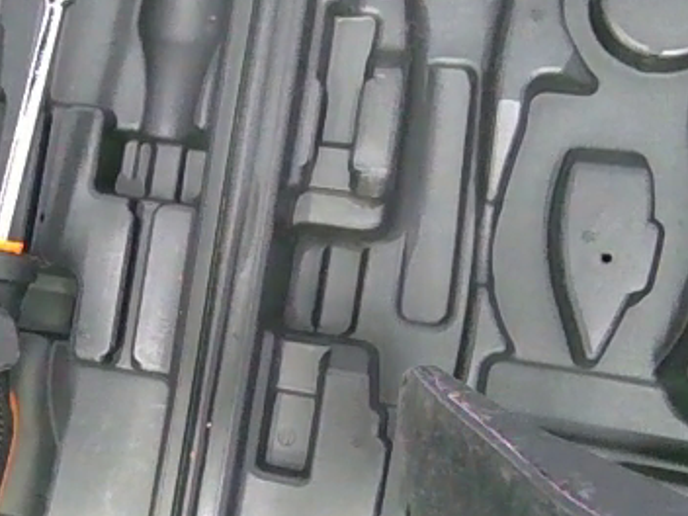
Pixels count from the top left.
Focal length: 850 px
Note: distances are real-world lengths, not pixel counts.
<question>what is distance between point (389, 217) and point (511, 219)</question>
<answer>3.5 centimeters</answer>
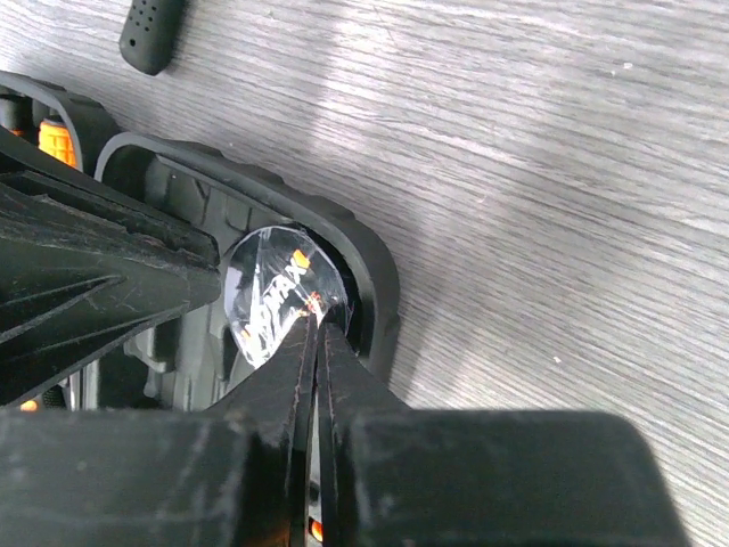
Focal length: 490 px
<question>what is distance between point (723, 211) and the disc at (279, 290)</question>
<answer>12.1 centimeters</answer>
